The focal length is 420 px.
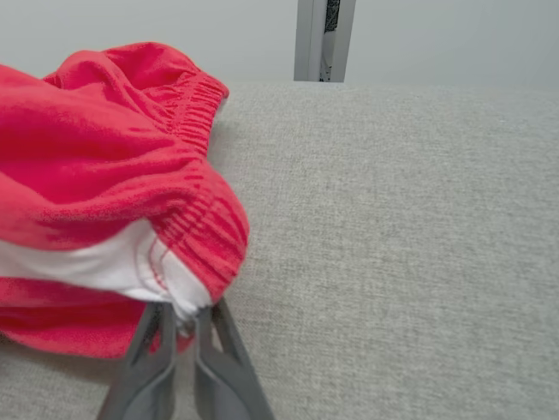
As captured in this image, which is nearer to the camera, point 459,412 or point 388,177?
point 459,412

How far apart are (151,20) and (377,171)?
1.630 ft

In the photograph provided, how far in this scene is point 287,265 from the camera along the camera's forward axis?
0.16 meters

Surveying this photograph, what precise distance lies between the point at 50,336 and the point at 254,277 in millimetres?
73

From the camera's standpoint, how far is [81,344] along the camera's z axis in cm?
10.6

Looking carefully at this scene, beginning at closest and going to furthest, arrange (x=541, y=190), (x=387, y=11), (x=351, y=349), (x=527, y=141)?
(x=351, y=349), (x=541, y=190), (x=527, y=141), (x=387, y=11)

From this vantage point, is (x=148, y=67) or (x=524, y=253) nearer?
(x=524, y=253)

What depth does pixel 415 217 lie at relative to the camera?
0.610 ft

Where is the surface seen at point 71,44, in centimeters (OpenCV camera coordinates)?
(-30.6, -25.0, 60.7)

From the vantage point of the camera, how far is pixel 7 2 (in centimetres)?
58.1

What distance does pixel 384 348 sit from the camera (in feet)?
0.44

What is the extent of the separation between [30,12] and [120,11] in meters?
0.14

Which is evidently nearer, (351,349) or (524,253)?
(351,349)

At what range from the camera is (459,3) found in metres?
0.57

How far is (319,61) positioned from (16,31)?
0.45 meters

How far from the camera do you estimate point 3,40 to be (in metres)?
0.61

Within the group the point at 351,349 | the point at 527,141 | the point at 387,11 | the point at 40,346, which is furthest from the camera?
the point at 387,11

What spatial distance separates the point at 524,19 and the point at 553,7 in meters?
0.03

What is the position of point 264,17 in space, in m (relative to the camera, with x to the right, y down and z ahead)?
(-0.022, -0.244, 0.581)

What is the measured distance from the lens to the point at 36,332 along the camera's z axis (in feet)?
0.35

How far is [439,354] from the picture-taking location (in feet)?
0.44

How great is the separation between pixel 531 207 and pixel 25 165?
0.630ft

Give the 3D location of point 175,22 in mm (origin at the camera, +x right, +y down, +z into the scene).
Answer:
(-142, -254, 587)
